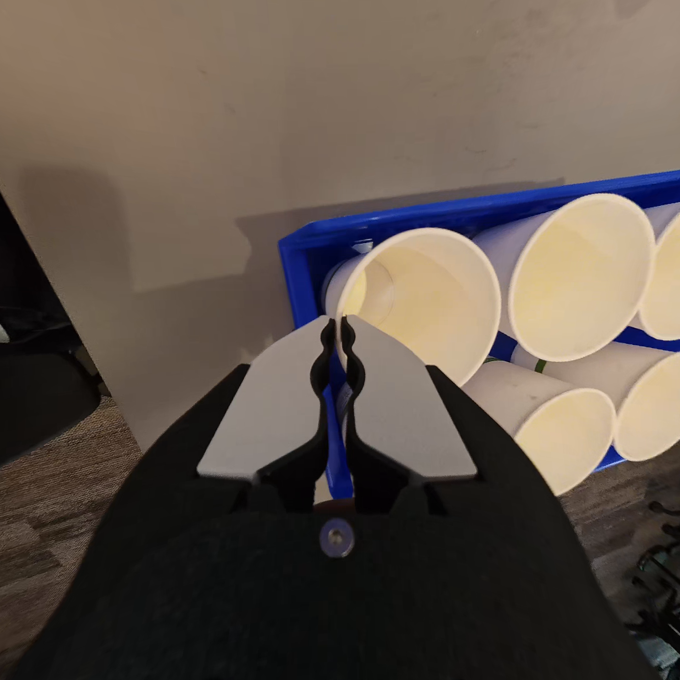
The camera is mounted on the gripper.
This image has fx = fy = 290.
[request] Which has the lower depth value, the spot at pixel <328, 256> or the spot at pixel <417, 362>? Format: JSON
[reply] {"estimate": "spot at pixel <417, 362>"}
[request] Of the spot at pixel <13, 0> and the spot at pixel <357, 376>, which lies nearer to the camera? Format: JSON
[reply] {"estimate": "spot at pixel <357, 376>"}
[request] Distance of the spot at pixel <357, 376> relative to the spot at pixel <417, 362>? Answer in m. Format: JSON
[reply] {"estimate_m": 0.021}
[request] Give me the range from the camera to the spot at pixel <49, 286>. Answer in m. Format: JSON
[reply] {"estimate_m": 0.300}
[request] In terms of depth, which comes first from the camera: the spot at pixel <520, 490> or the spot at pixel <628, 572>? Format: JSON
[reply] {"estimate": "spot at pixel <520, 490>"}
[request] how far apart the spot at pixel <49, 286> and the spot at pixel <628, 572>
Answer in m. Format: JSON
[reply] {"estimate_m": 3.612}
